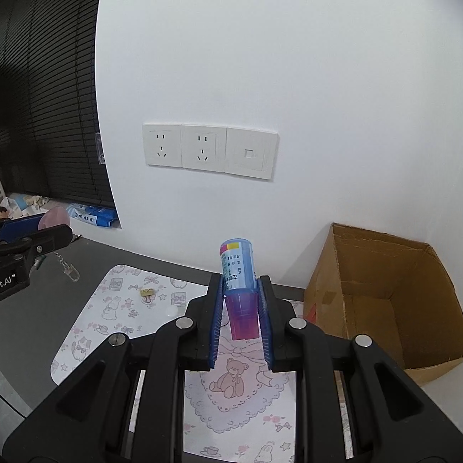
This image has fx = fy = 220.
If the robot picked up the open cardboard box at pixel [379, 303], it would carry it to the gold binder clip at pixel [146, 293] by moving it to the left in the frame.
Carrying the open cardboard box at pixel [379, 303] to the printed label at pixel [238, 285] means a horizontal move to the left in the frame.
the depth move for the gold binder clip at pixel [146, 293] to reach the printed label at pixel [238, 285], relative to the camera, is closer
In distance from the camera, the printed label at pixel [238, 285] compared with the open cardboard box at pixel [379, 303] is closer.
